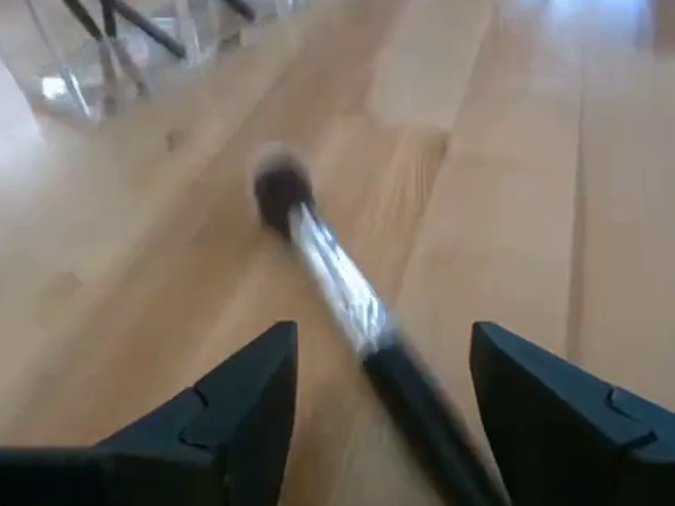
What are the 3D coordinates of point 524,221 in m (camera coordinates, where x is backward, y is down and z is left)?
(-0.159, -0.010, -0.058)

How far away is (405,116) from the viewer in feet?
0.670

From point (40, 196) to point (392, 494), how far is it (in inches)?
6.23

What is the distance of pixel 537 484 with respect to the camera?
79mm

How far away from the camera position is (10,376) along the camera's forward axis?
0.133 metres

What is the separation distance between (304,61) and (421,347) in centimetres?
16.4

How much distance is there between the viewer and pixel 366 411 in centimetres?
12.0

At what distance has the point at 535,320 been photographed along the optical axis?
0.439 feet

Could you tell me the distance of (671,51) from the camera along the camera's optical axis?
226 mm

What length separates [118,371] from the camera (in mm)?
132

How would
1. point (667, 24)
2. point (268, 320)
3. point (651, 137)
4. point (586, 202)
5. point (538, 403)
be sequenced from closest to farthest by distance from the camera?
1. point (538, 403)
2. point (268, 320)
3. point (586, 202)
4. point (651, 137)
5. point (667, 24)

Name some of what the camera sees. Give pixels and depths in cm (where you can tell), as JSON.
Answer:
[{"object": "holder", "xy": [132, 32]}, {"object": "brush", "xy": [338, 291], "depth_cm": 14.1}]

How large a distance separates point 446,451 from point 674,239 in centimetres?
9.9

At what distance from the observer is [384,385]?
121mm

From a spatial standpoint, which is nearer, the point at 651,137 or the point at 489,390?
the point at 489,390

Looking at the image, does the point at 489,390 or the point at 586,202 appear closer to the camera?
the point at 489,390

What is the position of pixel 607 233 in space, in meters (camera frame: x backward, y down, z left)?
(-0.153, -0.006, -0.081)

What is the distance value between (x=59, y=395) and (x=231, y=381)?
0.077 meters
